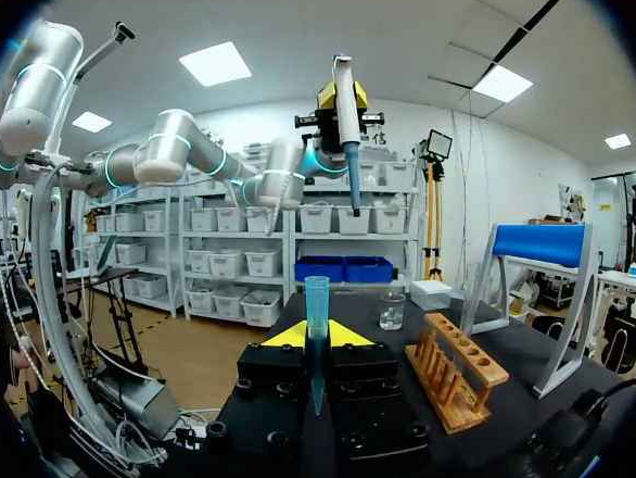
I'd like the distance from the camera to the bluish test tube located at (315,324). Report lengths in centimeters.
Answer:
10.7
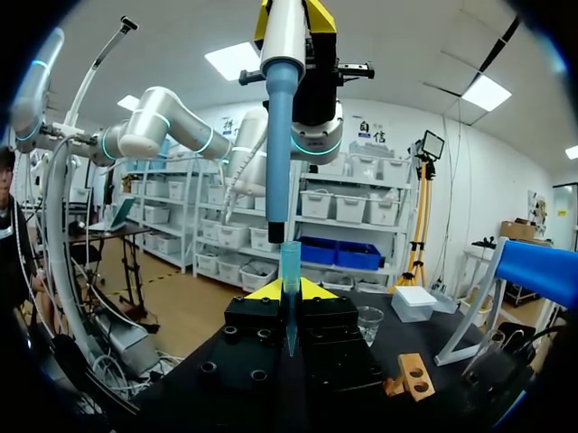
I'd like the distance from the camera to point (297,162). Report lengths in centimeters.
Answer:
183.3
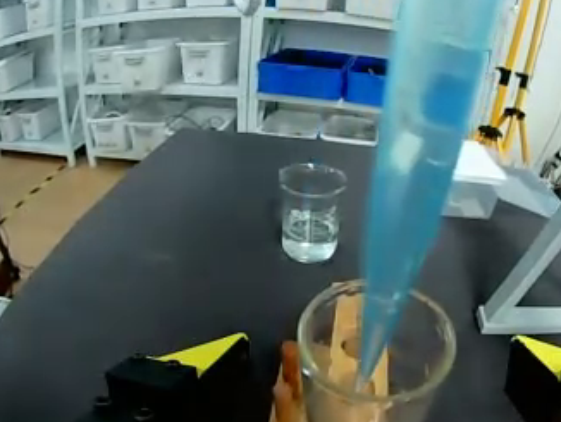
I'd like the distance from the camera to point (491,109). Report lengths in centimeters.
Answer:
152.0
